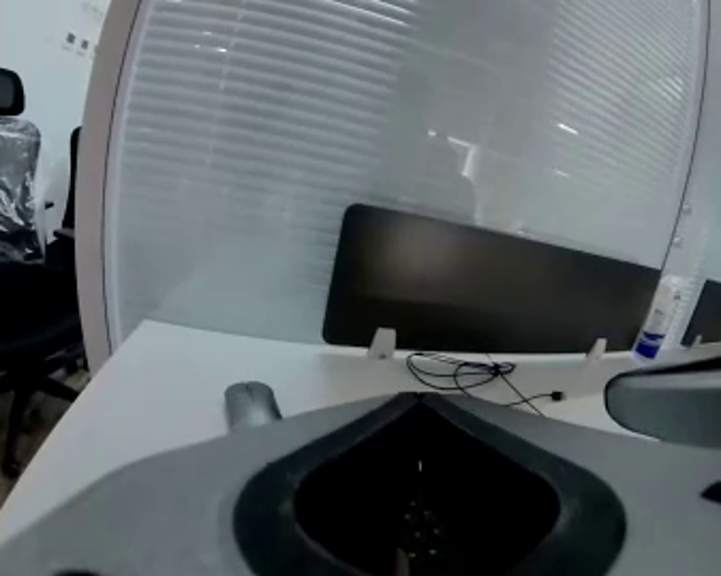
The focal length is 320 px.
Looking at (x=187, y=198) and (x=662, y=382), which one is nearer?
(x=662, y=382)

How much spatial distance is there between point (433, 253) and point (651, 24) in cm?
78.6

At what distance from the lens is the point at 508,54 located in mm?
437

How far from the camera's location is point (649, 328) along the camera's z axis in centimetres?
66.0

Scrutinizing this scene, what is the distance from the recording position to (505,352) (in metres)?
0.61

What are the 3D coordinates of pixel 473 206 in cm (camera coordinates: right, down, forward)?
(19.8, -14.2, 53.1)

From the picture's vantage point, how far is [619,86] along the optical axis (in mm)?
467

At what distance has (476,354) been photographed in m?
0.60

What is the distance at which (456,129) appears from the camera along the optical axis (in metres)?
0.48

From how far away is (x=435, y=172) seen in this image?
1.652 ft

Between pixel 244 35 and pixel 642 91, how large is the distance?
826mm

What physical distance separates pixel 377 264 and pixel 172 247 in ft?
1.10

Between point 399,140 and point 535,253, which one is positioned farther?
point 535,253

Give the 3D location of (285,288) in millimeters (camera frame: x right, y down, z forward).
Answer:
(-125, 1, 544)

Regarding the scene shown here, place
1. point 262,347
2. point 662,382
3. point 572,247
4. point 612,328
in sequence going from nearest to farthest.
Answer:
point 662,382 < point 262,347 < point 572,247 < point 612,328

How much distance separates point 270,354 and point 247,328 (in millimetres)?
73

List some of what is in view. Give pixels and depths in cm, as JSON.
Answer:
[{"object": "mouse", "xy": [253, 401], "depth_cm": 39.5}]

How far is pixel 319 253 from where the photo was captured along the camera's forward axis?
1.746 feet
